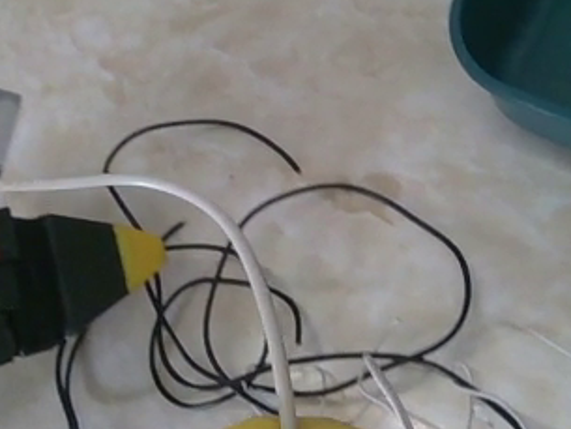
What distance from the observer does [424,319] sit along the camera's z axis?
37.0 centimetres

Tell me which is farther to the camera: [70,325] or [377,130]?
[377,130]

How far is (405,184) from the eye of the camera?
39.9 cm

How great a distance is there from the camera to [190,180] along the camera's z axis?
45.7 cm

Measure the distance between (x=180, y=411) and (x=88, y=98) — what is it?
0.770 ft

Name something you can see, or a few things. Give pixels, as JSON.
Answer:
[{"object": "white cable", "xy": [115, 178]}]

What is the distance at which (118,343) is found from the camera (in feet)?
1.43

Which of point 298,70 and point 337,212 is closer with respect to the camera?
point 337,212

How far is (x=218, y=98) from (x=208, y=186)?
6.1 cm

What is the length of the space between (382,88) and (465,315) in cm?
14.2

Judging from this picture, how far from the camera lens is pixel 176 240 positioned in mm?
445

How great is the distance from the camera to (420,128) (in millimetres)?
408

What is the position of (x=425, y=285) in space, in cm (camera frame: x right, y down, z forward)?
(7.1, 3.6, 37.6)

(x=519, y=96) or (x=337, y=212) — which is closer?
(x=519, y=96)

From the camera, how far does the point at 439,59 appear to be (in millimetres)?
419

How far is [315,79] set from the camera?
447 mm

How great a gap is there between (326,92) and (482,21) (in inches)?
4.24

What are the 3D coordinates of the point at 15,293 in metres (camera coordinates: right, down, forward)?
(-0.117, 0.034, 0.319)
